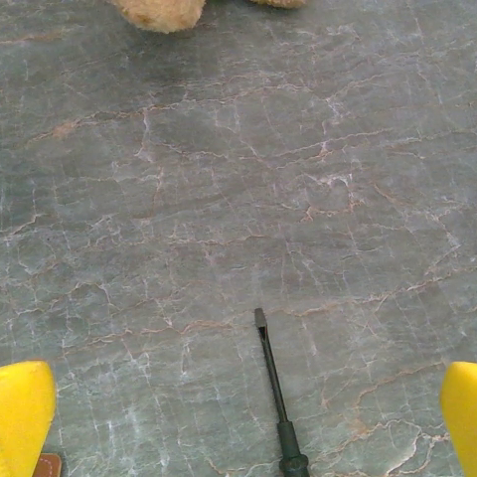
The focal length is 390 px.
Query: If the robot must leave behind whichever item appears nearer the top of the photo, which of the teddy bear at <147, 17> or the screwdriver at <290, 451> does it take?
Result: The screwdriver.
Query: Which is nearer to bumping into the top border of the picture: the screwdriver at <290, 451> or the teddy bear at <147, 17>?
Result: The teddy bear.
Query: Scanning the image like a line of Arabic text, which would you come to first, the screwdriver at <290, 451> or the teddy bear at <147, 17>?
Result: The screwdriver.
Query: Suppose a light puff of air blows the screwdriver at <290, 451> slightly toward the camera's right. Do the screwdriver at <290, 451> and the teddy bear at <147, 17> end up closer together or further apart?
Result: Further apart.
